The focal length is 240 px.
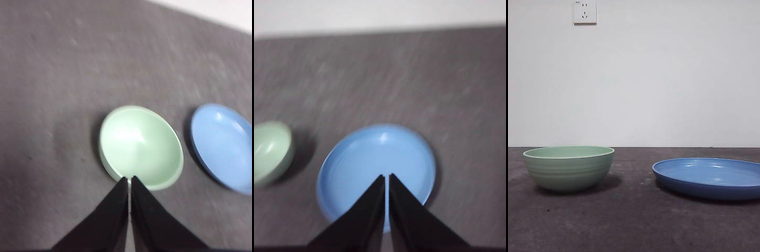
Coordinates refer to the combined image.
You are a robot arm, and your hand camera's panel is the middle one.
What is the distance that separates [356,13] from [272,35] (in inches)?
14.69

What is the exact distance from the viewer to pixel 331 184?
0.416 metres

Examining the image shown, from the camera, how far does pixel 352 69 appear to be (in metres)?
0.644

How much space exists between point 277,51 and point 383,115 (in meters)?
0.519

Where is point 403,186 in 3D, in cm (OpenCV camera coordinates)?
(1.1, 2.7, 10.6)

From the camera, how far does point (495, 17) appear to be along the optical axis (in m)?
0.620

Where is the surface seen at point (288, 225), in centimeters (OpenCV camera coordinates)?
(-15.2, 16.5, 40.0)

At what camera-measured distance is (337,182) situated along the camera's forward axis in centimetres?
42.0

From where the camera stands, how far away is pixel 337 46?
0.740m

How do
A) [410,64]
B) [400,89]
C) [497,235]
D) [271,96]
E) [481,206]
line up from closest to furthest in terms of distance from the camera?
[497,235]
[481,206]
[400,89]
[410,64]
[271,96]

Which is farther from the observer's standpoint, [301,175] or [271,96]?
[271,96]

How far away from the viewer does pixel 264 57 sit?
80.4 cm

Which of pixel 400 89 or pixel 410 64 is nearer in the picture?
pixel 400 89

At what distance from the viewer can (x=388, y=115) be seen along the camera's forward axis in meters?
0.506

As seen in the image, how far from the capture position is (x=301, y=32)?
858 mm

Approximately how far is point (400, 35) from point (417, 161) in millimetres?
439

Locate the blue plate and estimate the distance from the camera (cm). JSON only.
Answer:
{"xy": [377, 169], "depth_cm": 42.3}

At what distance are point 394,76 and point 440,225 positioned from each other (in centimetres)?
52.9
